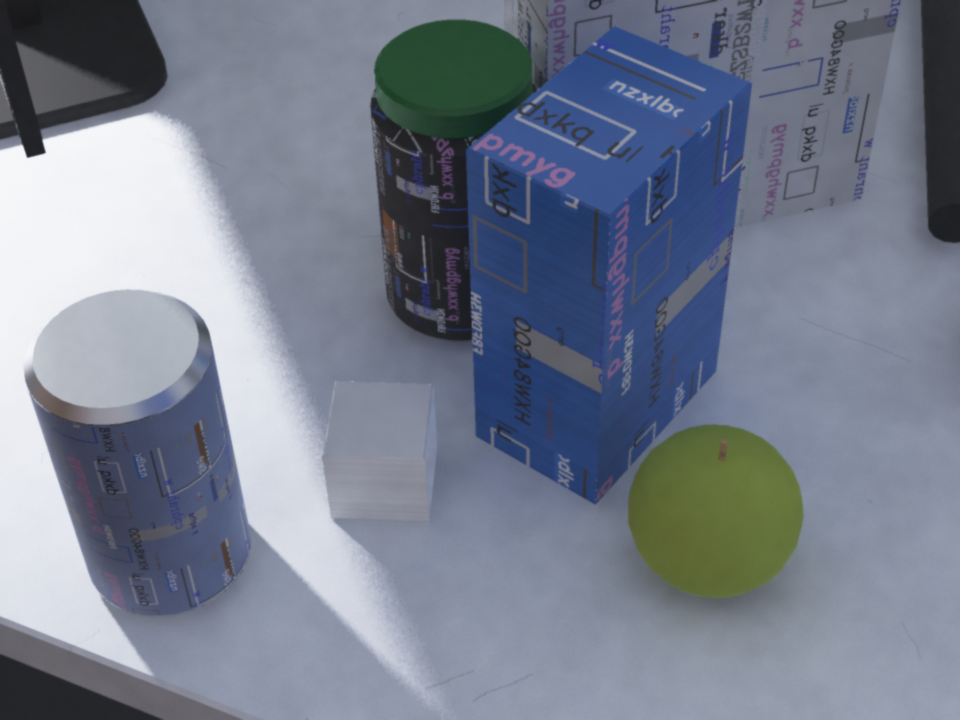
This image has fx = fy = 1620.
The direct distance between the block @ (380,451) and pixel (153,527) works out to four inches.
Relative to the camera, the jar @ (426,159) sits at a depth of twenty-six inches.
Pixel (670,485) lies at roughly twenty-four inches from the camera.
